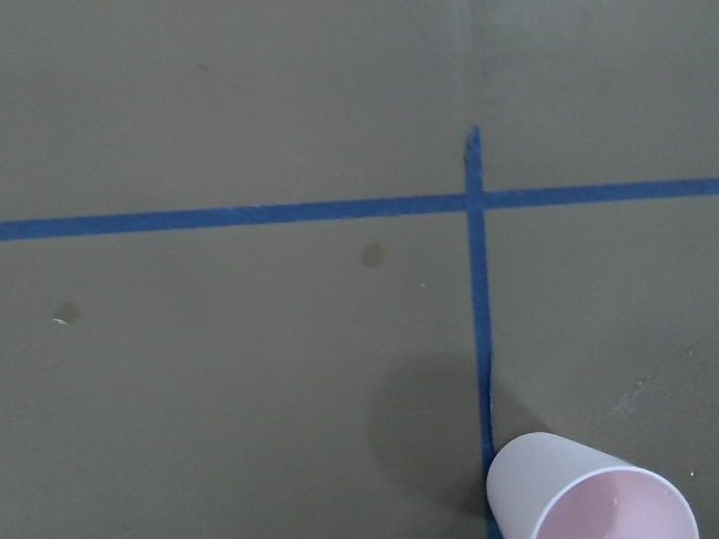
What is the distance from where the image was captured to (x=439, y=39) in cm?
30.7

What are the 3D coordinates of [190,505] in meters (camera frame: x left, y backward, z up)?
(0.089, -0.293, -0.124)

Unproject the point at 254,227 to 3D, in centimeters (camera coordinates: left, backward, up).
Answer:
(5.6, -29.6, 2.2)

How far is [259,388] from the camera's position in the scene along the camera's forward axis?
297mm

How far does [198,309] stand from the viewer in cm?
29.3

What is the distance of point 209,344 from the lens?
0.964ft

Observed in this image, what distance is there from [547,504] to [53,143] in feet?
0.947

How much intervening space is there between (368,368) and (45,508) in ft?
0.591

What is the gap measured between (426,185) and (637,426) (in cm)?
18.5

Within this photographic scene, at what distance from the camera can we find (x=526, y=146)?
31.3 centimetres

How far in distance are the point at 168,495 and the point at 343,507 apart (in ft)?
0.302

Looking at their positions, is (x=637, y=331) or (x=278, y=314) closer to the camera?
(x=278, y=314)

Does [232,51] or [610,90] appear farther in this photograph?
[610,90]

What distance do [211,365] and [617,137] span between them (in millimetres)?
259

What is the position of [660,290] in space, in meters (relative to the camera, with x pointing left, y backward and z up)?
(-0.174, -0.322, -0.012)

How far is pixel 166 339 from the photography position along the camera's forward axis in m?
0.292

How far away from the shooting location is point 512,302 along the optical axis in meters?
0.312

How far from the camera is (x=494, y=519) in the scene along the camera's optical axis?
1.022ft

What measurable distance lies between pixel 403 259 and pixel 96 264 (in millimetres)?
160

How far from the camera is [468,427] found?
1.015 feet
